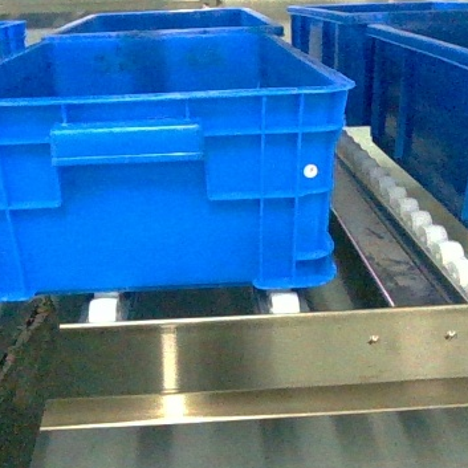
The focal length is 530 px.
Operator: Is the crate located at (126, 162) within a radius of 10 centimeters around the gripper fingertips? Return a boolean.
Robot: false
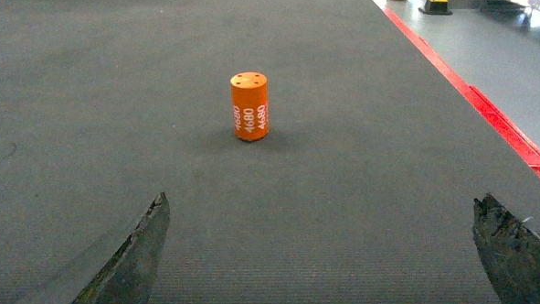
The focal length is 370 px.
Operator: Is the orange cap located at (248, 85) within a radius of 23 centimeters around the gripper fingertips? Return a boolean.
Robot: false
